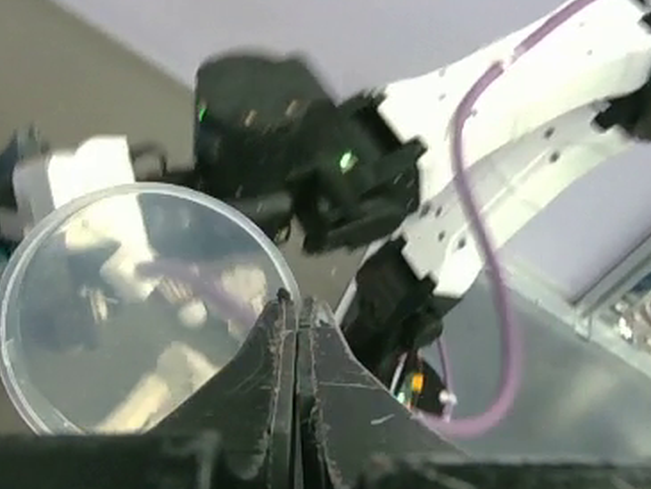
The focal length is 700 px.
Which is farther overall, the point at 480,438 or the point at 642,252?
the point at 642,252

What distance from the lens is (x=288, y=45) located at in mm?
877

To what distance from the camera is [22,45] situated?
804 millimetres

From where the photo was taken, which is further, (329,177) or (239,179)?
(329,177)

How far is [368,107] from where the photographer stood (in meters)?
0.427

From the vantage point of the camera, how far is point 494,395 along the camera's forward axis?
2.566ft

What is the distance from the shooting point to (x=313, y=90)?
0.347 metres

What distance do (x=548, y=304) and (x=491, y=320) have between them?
108 millimetres

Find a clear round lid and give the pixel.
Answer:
[134,307]

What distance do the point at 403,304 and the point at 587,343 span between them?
43.1cm

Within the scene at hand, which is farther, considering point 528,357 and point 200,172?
point 528,357

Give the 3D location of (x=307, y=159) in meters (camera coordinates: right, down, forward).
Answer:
(-0.010, -0.045, 0.368)

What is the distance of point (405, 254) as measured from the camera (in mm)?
604

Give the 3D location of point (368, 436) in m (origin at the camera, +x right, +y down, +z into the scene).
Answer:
(0.005, 0.022, 0.080)

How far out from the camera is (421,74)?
0.836 meters

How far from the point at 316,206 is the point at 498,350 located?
1.664 ft

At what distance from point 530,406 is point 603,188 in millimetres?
273

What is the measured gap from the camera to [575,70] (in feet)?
1.418
